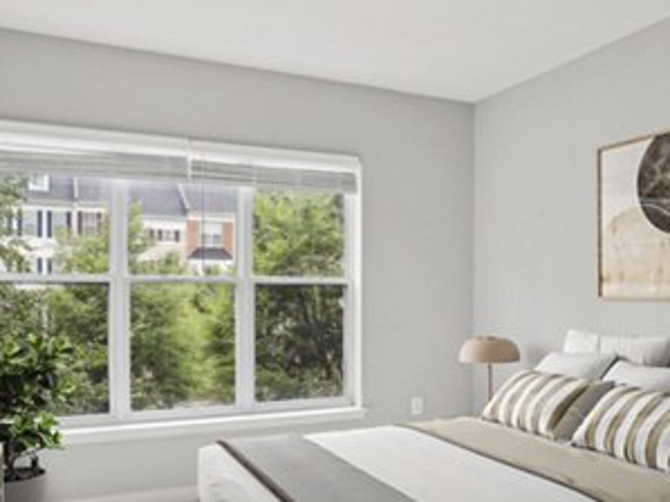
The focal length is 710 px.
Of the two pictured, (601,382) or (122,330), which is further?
(122,330)

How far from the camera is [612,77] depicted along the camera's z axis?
4057 mm

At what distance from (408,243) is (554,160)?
1173 mm

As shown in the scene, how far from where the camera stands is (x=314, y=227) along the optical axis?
4.95 metres

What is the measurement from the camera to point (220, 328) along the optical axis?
464cm

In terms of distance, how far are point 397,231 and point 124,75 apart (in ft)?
6.60

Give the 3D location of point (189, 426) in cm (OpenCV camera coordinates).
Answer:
(-88, 108, 433)

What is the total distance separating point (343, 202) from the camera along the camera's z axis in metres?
5.06

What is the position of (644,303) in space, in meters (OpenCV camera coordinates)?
(1.68, 0.29, 3.75)

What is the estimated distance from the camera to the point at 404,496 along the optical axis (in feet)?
7.89

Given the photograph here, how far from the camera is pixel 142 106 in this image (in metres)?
4.40

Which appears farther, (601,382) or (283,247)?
(283,247)

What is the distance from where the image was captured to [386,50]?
4285 mm

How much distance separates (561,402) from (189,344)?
7.72 ft

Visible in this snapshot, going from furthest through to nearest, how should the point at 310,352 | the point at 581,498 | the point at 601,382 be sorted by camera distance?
1. the point at 310,352
2. the point at 601,382
3. the point at 581,498

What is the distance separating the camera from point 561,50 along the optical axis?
4.21m

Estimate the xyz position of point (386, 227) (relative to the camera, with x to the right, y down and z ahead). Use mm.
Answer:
(371, -155, 5040)

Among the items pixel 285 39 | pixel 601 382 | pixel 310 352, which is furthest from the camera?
pixel 310 352

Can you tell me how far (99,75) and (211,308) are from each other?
59.2 inches

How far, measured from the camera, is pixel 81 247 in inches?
171

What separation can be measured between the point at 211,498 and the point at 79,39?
273 cm

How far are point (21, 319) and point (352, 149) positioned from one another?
91.7 inches

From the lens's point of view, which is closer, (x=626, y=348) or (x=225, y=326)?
(x=626, y=348)
